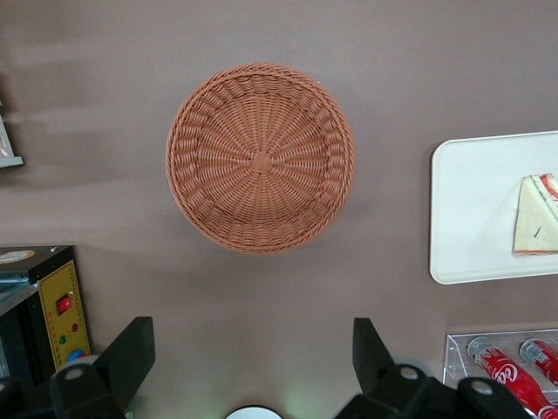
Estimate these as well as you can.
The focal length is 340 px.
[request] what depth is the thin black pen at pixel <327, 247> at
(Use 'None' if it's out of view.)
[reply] None
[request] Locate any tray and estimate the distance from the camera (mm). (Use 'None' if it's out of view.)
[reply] <471, 209>, 606 millimetres
